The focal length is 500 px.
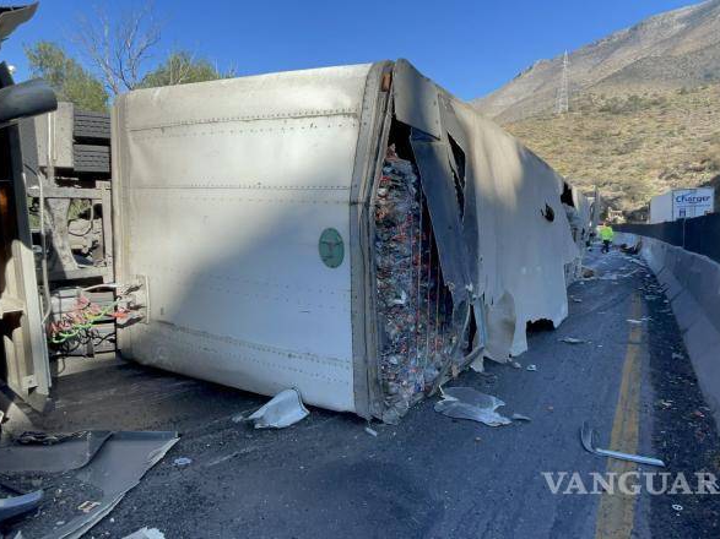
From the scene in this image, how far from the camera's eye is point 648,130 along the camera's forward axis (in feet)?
187

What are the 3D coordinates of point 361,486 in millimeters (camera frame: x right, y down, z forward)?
(13, 1451, 3369)

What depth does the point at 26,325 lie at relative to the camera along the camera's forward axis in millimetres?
4102

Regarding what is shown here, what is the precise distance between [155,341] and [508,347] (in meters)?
4.03

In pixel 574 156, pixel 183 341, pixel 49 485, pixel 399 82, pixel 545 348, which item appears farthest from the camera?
pixel 574 156

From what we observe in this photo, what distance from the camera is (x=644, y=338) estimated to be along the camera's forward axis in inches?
298

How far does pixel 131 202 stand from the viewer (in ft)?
18.2

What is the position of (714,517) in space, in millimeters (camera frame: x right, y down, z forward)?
(2147, 1503, 2949)

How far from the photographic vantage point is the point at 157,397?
496 centimetres

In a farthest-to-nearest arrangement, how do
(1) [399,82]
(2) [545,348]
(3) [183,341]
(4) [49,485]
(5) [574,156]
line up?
(5) [574,156]
(2) [545,348]
(3) [183,341]
(1) [399,82]
(4) [49,485]

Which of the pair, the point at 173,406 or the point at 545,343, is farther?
the point at 545,343

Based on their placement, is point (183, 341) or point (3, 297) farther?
point (183, 341)

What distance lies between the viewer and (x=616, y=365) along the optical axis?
6164 mm

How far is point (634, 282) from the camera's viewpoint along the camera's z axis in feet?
47.6

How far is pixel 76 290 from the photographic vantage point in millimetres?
5427

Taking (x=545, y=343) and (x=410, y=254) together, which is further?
(x=545, y=343)

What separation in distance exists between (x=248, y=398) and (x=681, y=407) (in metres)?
4.18

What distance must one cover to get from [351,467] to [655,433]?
262 centimetres

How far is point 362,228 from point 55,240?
3551 millimetres

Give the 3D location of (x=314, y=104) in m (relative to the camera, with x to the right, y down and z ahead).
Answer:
(-0.37, -1.38, 4.24)

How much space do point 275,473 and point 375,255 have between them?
1823mm

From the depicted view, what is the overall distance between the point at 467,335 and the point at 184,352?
119 inches

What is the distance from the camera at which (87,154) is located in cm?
571
